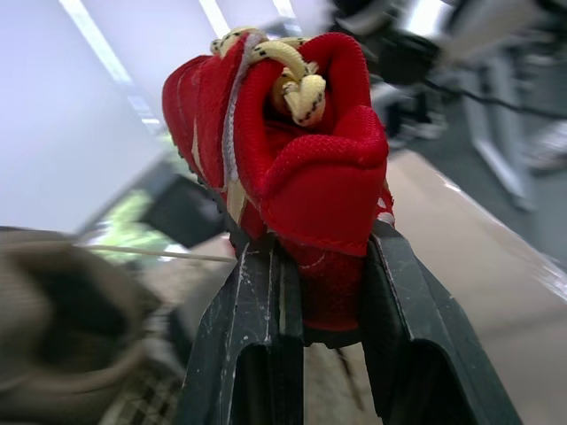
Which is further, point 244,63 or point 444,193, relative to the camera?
point 444,193

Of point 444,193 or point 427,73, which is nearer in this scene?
point 427,73

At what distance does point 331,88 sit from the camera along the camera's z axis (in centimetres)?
8.1

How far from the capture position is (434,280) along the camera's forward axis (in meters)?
0.066

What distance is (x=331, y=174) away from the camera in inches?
2.46

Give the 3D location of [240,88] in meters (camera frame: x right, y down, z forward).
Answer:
(-0.010, -0.027, 0.076)

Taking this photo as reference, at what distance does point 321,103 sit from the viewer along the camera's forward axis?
7.6cm

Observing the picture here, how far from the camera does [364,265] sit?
0.074 metres

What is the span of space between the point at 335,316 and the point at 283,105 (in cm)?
4.9

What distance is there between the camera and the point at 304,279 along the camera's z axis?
0.075m

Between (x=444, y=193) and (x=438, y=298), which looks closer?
(x=438, y=298)

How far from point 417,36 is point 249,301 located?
0.293 m

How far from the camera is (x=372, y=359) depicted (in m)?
0.071

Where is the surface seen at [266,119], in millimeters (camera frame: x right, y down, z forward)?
(-5, -21, 80)

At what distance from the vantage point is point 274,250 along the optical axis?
75mm

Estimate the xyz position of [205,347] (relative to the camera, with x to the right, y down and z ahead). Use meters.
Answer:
(-0.014, 0.024, 0.061)

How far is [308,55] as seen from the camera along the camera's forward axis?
0.082 meters

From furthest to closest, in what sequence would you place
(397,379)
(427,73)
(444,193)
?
(444,193) → (427,73) → (397,379)

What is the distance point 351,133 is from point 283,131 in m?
0.017

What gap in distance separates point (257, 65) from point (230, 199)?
31 mm

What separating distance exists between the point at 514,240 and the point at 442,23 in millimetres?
245

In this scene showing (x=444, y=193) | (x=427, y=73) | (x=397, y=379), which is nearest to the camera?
(x=397, y=379)
